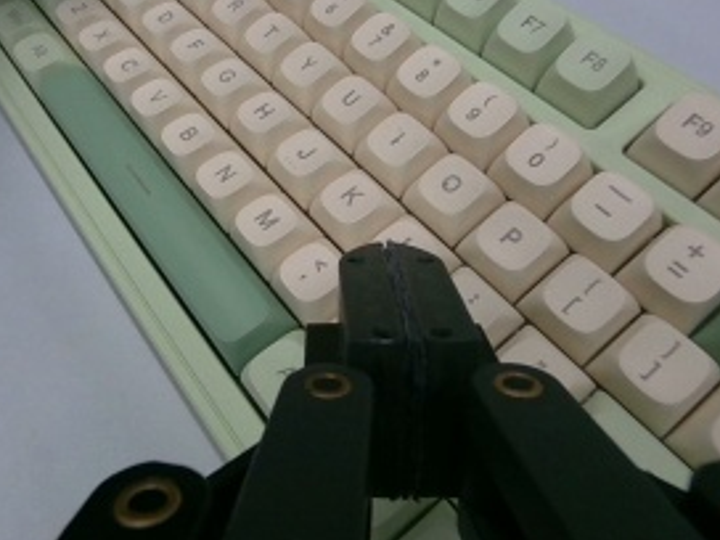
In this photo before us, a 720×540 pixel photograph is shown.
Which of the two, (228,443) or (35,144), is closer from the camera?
(228,443)

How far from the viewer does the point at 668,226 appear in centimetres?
13.0

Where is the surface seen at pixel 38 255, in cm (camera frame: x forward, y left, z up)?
(17.4, 10.1, 0.5)

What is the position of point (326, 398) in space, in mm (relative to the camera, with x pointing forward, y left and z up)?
(70, 4, -15)

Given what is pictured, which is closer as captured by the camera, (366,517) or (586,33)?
(366,517)

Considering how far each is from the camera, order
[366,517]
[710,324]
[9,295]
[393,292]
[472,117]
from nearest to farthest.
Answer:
[366,517], [393,292], [710,324], [472,117], [9,295]

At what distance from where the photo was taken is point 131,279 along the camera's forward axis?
14.3 cm

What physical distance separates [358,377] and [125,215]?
10.0 cm

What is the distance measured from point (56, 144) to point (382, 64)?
9.8 cm

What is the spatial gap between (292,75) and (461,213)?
0.07 meters

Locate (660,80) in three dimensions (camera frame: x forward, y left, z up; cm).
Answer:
(14.4, -7.5, 4.7)

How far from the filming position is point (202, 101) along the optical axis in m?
0.17

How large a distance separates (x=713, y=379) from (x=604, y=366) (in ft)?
0.06

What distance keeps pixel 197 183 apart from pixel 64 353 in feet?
0.20

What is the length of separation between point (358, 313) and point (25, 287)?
0.13 metres

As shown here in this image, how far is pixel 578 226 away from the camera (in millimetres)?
126

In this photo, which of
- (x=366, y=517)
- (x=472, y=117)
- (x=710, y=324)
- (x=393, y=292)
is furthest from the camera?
(x=472, y=117)

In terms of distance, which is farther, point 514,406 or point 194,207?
point 194,207

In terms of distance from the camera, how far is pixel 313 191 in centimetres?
14.3

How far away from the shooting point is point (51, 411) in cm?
15.0

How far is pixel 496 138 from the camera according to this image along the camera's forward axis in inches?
5.43

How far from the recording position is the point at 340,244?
137 mm

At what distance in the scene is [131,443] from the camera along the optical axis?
144mm
